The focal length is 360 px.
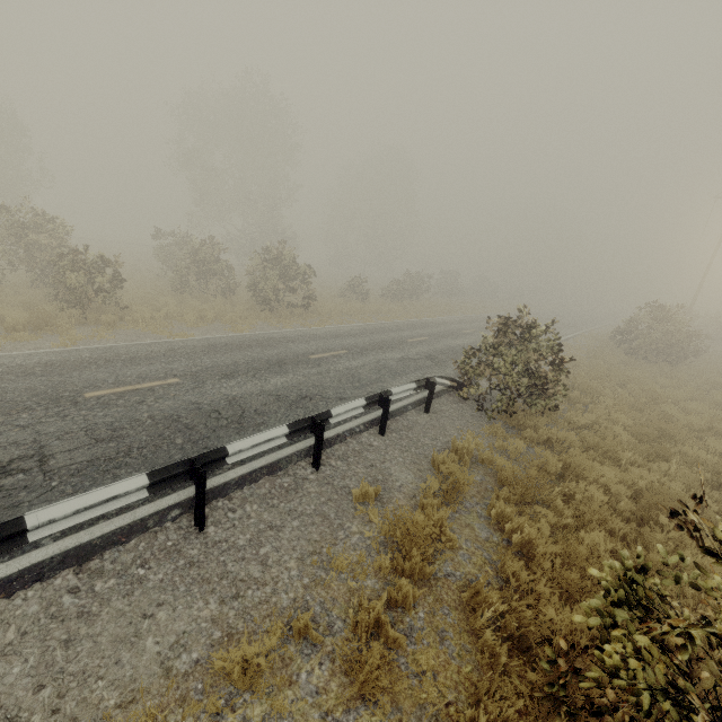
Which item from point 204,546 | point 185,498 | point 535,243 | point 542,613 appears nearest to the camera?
point 542,613

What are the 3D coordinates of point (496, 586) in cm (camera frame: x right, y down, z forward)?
(168, 278, 446)

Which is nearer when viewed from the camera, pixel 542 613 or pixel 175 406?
pixel 542 613

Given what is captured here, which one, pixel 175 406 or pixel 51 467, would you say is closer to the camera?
pixel 51 467

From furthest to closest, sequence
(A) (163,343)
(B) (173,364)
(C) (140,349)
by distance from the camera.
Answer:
(A) (163,343) → (C) (140,349) → (B) (173,364)

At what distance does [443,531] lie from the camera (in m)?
4.95

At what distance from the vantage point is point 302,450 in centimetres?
639

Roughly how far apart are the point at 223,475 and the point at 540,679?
4372 mm

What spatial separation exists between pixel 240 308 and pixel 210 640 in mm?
15479

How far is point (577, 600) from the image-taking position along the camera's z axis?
4.27 m

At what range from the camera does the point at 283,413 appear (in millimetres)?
7480

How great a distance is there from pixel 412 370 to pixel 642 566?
924 cm

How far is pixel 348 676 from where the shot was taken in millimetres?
3217

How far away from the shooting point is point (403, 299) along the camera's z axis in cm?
3119

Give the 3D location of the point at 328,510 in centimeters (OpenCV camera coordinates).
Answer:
(-46, 216, 521)

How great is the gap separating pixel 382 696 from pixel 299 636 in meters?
0.88

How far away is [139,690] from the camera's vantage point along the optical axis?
289 cm

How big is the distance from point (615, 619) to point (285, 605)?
2.94 metres

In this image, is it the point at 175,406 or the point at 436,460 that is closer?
the point at 436,460

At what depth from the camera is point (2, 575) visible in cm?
347

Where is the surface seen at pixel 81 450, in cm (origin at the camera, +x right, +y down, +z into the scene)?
(-410, 132, 530)

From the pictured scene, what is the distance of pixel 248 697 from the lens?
2955 millimetres
